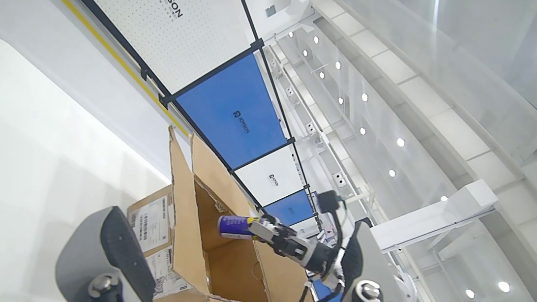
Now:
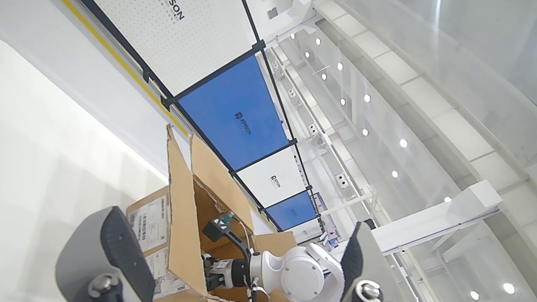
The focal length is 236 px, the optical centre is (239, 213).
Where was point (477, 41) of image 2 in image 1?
[475, 40]
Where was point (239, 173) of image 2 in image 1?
[237, 172]
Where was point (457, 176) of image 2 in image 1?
[453, 175]
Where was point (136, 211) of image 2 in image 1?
[137, 211]
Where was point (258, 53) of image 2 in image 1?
[257, 51]
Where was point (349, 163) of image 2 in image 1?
[347, 162]
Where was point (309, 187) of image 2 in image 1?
[306, 185]
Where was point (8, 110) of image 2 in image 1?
[9, 110]
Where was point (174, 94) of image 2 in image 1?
[172, 92]
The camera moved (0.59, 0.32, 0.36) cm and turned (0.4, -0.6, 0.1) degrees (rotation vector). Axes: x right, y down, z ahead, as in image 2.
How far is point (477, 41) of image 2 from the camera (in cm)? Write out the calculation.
Match in image 1: (475, 40)
Lens distortion: too large to triangulate
Depth by eye ≈ 328.6 cm
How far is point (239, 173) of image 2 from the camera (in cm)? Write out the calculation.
Match in image 1: (237, 172)
Lens distortion: small
With the camera's turn undone = (237, 172) rotated by (-0.4, 0.6, -0.1) degrees = (239, 174)
Parallax in y = 174 − 173 = 1 px, too small to triangulate
Depth by eye ≈ 355.0 cm
